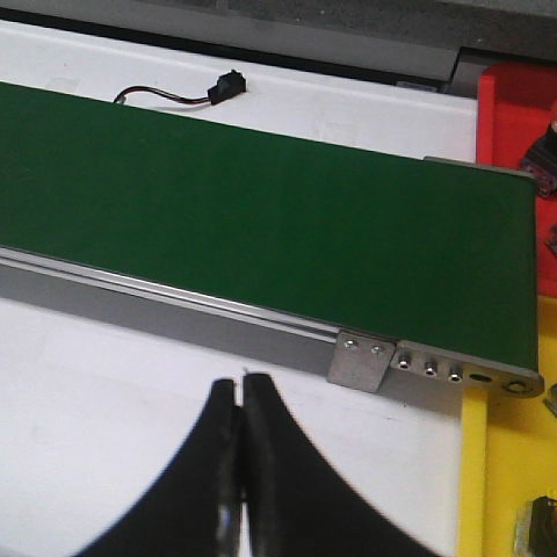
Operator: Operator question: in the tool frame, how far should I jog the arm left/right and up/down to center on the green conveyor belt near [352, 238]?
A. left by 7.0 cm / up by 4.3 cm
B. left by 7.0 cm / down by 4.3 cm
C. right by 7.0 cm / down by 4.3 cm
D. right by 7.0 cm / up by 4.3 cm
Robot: C
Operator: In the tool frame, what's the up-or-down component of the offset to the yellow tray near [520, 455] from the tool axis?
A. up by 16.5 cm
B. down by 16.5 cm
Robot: B
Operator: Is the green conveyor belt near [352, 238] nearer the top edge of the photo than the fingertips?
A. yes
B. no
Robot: A
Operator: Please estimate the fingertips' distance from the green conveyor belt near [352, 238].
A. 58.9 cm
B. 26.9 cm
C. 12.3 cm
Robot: B
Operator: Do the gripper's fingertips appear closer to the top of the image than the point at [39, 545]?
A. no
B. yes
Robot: B
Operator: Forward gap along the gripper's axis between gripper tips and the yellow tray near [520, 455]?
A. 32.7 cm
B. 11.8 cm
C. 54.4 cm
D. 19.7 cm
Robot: D
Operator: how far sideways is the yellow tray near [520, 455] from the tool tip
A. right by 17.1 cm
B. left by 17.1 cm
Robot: A
